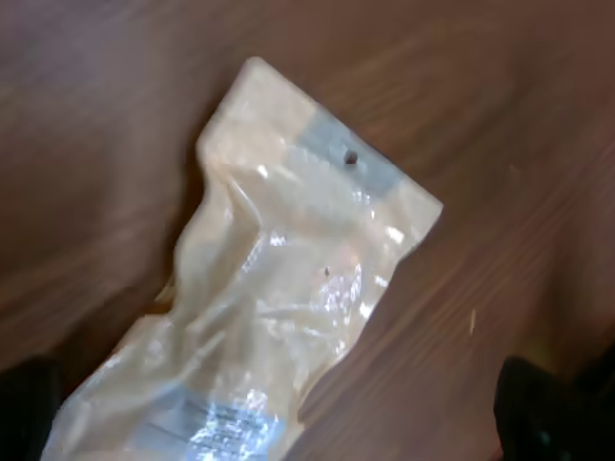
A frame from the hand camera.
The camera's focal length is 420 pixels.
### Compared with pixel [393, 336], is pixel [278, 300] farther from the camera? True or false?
false

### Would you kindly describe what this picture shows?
A crinkled, glossy, pale plastic packet with a small hole near one end is seen up close, with dark gripper parts at the lower edges of the view.

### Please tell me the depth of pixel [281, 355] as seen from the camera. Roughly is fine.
22 cm

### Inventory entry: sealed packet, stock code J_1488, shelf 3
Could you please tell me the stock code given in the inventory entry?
The stock code is J_1488.

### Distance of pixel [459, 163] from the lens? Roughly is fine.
29 cm

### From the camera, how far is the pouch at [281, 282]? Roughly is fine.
21 cm

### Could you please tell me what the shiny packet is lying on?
The shiny packet is lying on a brown, wood-like surface.

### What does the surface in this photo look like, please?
It is a dark brown surface with a wood-like grain.

